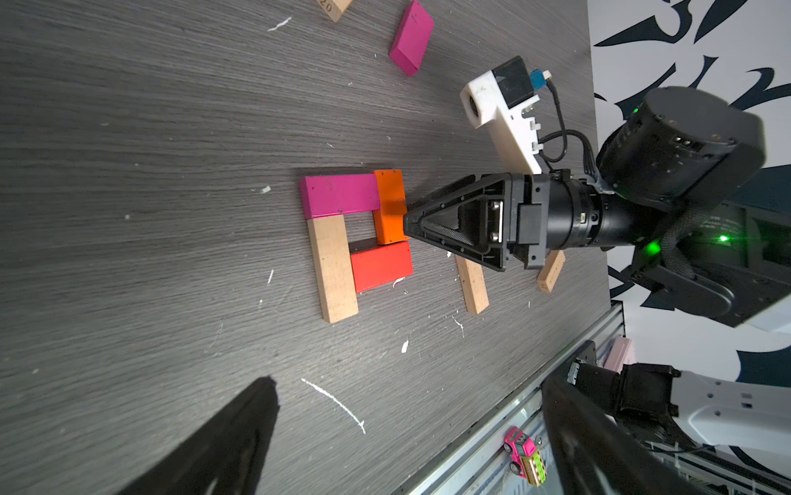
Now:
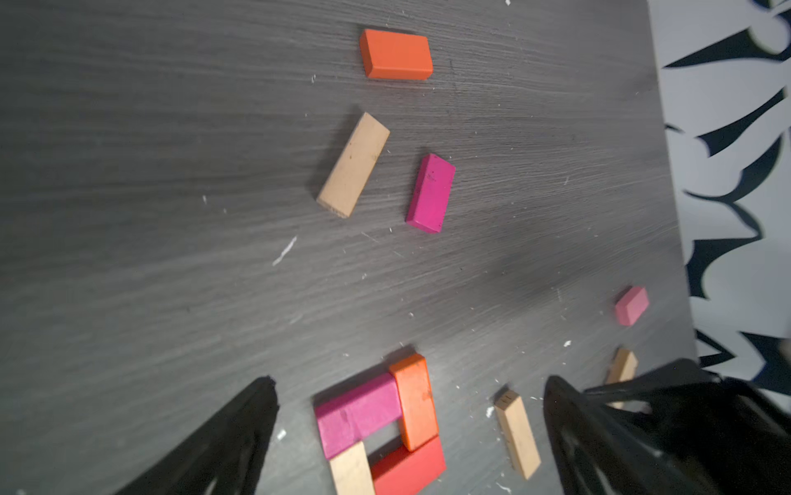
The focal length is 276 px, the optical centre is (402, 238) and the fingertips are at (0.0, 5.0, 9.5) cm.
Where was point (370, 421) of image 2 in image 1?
[351, 202]
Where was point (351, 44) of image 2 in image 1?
out of view
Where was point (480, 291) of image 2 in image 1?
[447, 147]
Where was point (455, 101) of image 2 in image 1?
out of view
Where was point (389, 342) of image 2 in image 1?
[369, 152]
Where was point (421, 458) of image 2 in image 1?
[392, 252]
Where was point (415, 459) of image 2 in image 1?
[387, 251]
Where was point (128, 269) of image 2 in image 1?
out of view
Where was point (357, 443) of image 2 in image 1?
[339, 215]
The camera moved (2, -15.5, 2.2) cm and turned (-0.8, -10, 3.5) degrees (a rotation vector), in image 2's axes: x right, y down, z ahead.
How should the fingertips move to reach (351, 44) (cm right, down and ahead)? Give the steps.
Same point in image 1: out of view, so can't triangulate
Depth ≈ 22.5 cm
Right of the camera ≈ -4.2 cm
Down from the camera ≈ -14.7 cm
From the fingertips = (right, down, depth) − fingertips = (-4.2, -14.7, 22.5) − (0.0, 5.0, 9.5) = (-4.2, -19.7, 13.0) cm
Between the fingers? no
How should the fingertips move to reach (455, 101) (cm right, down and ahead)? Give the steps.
Same point in image 1: out of view, so can't triangulate
Depth ≈ 27.6 cm
Right of the camera ≈ 5.3 cm
Down from the camera ≈ -12.8 cm
From the fingertips = (right, down, depth) − fingertips = (5.3, -12.8, 27.6) − (0.0, 5.0, 9.5) = (5.3, -17.8, 18.1) cm
Between the fingers? no
